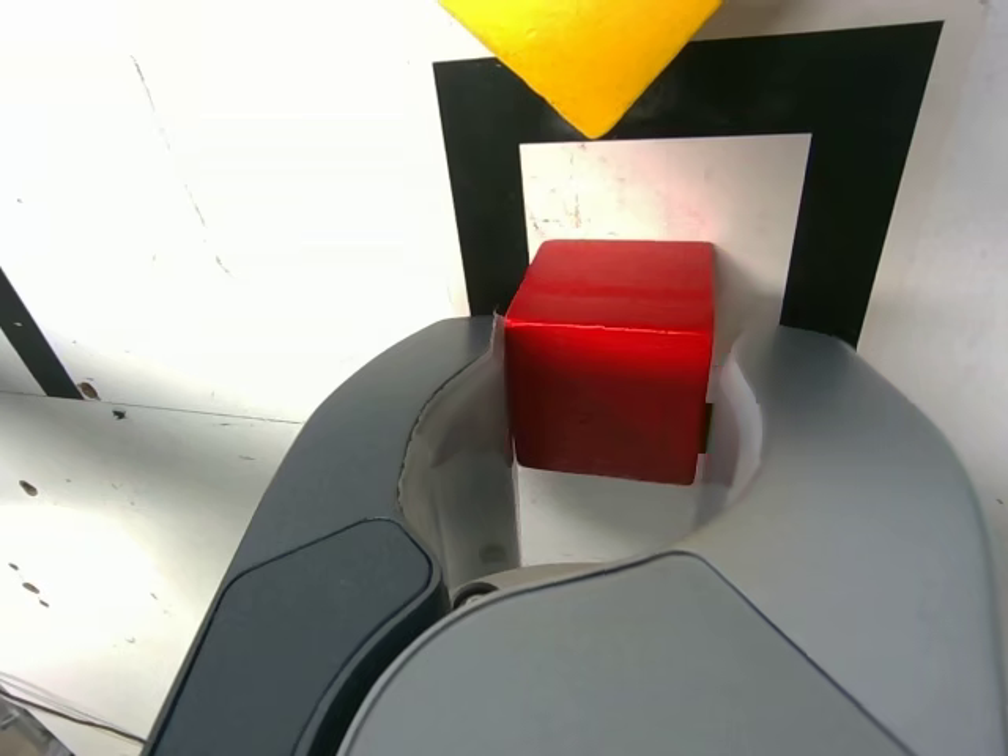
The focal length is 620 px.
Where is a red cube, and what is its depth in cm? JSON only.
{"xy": [610, 318], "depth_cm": 11.4}
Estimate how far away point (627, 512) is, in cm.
20.0
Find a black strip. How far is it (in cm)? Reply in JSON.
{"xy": [844, 87], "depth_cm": 11.7}
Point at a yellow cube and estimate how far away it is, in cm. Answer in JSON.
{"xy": [589, 55], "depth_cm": 8.9}
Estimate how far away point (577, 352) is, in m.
0.115
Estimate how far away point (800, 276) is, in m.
0.141
